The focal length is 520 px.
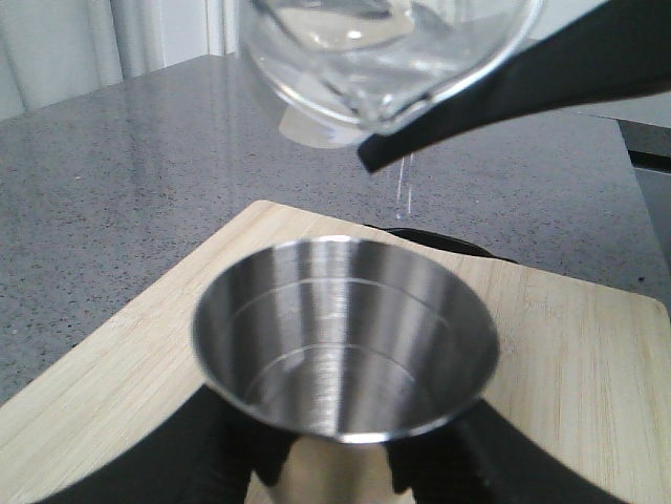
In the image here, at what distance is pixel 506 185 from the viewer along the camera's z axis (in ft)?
1.61

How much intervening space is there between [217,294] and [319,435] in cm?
4.5

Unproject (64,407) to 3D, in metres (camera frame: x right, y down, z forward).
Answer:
(-0.114, 0.074, 0.219)

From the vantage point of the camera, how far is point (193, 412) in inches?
3.35

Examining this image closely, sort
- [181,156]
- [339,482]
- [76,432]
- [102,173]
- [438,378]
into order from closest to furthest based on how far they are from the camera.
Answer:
1. [339,482]
2. [438,378]
3. [76,432]
4. [102,173]
5. [181,156]

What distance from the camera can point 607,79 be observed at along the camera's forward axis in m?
0.09

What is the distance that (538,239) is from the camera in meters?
0.41

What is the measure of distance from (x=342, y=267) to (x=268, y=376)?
1.24 inches

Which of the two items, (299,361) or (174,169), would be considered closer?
(299,361)

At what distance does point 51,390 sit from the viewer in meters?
0.23

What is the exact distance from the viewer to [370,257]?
126 mm

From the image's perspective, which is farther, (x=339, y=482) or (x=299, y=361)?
(x=299, y=361)

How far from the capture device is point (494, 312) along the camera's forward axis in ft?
0.96

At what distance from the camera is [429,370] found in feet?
0.38

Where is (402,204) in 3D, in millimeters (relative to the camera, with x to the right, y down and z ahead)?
(57, -23, 443)

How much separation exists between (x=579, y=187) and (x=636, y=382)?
11.16 inches

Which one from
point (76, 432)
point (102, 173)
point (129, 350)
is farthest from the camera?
point (102, 173)

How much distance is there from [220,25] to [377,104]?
32.31 inches

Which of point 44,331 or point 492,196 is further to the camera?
point 492,196

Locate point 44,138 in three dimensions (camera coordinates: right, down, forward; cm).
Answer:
(-28.6, -9.1, 51.3)

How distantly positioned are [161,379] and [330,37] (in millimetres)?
177

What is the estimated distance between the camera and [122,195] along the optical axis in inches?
16.60

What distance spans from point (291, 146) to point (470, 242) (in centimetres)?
22.9
